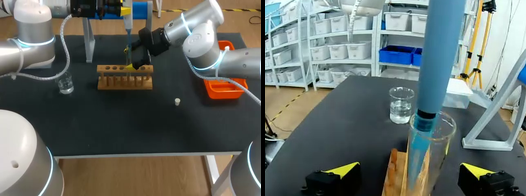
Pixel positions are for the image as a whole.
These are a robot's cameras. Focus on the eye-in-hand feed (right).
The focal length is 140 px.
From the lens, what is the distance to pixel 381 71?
6.817 feet

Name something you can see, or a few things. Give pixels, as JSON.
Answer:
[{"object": "glass tube", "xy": [442, 143]}]

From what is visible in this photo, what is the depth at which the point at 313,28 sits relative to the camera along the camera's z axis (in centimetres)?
198.2

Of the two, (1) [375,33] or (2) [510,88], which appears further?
(1) [375,33]

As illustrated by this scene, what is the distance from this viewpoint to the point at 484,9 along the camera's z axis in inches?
52.67

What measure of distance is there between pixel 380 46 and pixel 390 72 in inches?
17.30

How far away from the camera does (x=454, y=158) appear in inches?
10.63

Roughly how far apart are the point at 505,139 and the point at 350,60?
1.935m

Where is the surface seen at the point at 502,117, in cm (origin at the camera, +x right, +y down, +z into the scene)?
(176.1, 26.7, 178.0)

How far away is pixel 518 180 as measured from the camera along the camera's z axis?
0.186 m

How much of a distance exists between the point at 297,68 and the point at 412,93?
9.706 feet

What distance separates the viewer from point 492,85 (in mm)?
2103

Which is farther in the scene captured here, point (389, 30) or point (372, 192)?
point (389, 30)

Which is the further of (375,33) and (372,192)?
(375,33)

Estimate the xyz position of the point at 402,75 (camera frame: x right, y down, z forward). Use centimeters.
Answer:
(10.1, -33.2, 201.1)

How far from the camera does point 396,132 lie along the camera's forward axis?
34.4 cm

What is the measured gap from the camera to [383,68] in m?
2.139

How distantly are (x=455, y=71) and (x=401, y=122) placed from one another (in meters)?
1.595
